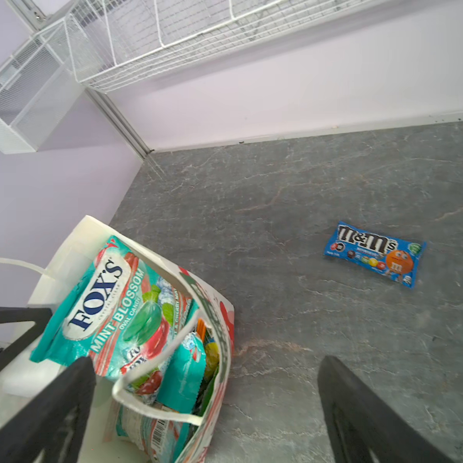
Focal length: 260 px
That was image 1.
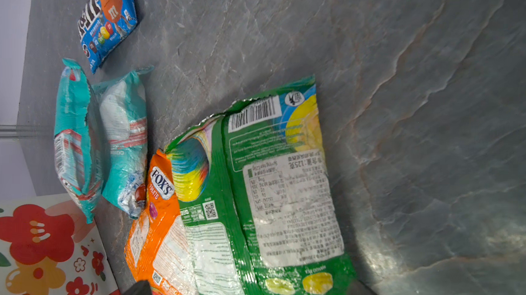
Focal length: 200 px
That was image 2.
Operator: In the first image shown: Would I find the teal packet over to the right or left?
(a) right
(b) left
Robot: b
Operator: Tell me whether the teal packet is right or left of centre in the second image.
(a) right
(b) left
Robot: b
